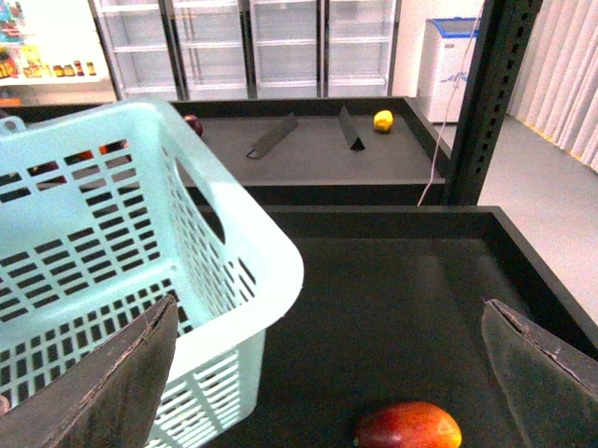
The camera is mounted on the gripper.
[request] If the camera pans steadily, which direction, right or left, keeps the basket at x=105, y=233 in view the longest?
[reply] left
[request] If you cut the photo in half but wanted to keep the part of the basket at x=105, y=233, which half would you keep, right or left?
[reply] left
